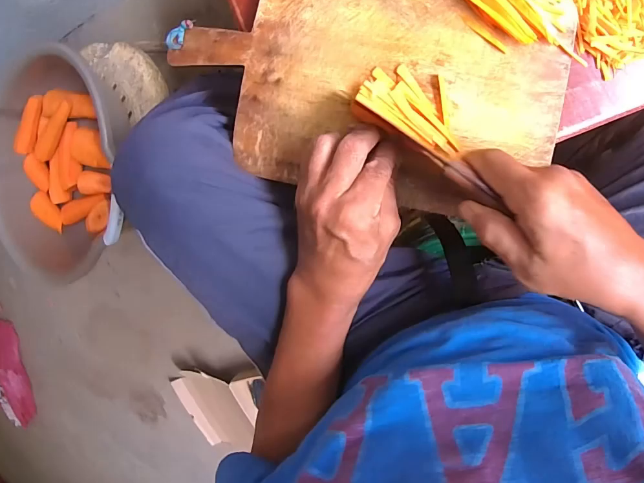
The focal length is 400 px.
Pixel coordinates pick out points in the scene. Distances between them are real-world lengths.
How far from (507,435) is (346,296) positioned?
0.166 metres

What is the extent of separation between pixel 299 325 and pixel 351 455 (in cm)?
13.1

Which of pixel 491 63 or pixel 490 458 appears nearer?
pixel 490 458

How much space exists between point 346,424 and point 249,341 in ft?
0.530

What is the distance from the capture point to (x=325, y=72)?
0.331m

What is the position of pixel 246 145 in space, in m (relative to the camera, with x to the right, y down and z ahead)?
(-0.074, -0.089, 0.365)

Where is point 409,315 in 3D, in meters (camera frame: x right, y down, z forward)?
(0.085, 0.075, 0.384)

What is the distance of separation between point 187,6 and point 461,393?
950 mm

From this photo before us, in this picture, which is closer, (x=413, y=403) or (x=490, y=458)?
(x=490, y=458)

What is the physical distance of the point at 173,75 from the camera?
78.0cm

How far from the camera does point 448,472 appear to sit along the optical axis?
0.190 metres

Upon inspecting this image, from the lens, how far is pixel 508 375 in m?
0.242

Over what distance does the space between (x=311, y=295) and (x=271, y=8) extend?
261 millimetres

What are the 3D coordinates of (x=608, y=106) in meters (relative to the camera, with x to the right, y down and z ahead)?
(0.281, -0.136, 0.303)

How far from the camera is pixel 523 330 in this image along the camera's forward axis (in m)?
0.282

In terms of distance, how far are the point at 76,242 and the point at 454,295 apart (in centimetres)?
59.6

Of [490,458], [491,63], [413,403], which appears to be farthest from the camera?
[491,63]

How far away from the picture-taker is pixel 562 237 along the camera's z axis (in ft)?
0.660

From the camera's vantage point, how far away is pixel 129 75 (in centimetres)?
53.3

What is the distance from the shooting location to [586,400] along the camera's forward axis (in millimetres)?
199

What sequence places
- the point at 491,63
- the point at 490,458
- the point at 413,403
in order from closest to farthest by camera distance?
the point at 490,458, the point at 413,403, the point at 491,63

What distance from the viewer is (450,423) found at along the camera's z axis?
23.5 cm
